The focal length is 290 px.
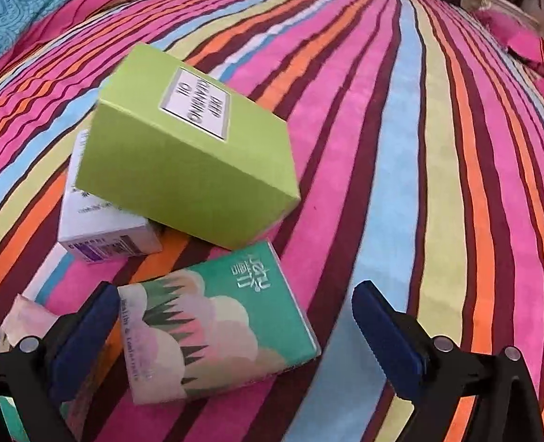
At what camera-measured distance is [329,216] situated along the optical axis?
0.154m

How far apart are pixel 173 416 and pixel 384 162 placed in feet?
0.606

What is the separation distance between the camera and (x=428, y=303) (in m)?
0.127

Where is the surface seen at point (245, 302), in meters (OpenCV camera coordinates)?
(-0.009, 0.030, 0.103)

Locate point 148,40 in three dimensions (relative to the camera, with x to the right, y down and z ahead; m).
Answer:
(-0.152, -0.230, 0.289)

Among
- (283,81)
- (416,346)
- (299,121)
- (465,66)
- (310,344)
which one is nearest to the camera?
(416,346)

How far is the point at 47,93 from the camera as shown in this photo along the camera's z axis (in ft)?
0.752

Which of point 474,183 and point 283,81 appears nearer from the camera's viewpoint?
point 474,183

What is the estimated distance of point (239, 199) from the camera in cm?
11.1

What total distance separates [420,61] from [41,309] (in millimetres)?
424

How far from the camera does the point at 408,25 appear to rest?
0.382m

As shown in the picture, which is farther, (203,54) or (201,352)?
(203,54)

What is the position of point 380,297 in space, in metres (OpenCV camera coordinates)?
(0.041, 0.028, 0.099)

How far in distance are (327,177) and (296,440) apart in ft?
0.459

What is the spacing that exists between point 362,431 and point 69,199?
0.175 m

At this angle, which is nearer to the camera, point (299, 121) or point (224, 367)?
point (224, 367)

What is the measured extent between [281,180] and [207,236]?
0.043 metres

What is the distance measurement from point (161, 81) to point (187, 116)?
2.0 cm

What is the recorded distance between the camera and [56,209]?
0.148 meters

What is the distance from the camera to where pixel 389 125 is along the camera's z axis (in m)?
0.202

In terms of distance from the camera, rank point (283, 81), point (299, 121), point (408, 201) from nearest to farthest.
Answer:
point (408, 201)
point (299, 121)
point (283, 81)

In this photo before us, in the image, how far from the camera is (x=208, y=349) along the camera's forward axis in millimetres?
92

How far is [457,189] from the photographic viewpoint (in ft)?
0.560
